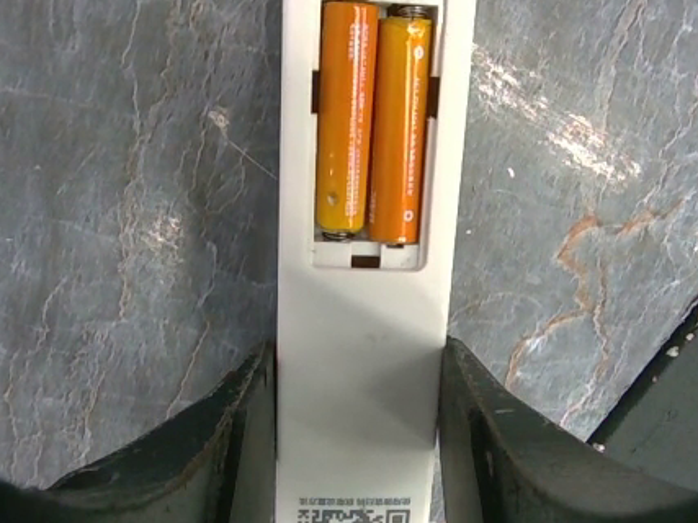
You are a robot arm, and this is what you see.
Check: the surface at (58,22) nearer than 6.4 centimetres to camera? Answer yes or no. No
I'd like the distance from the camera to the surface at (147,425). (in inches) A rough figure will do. 6 inches
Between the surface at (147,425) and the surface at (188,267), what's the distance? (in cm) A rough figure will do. 4 centimetres
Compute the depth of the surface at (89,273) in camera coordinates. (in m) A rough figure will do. 0.14 metres
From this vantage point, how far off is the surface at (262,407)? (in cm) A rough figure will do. 11 centimetres
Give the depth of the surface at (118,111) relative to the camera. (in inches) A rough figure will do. 5 inches
